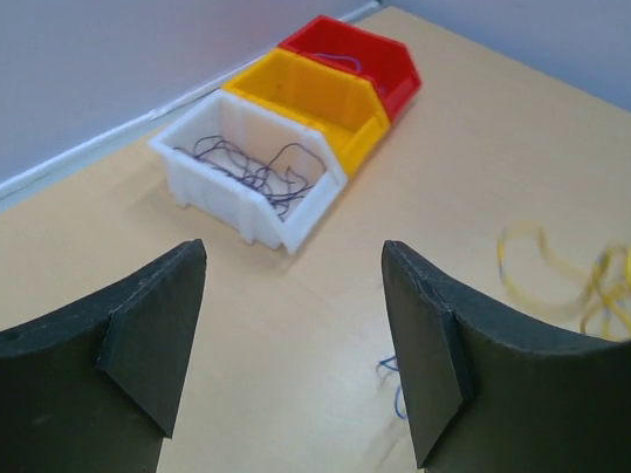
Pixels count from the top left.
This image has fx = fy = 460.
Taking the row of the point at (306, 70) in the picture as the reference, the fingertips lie below it.
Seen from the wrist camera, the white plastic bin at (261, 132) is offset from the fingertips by 5cm left.
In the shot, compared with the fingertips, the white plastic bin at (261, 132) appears higher.
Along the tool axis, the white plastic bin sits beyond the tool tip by 31cm.
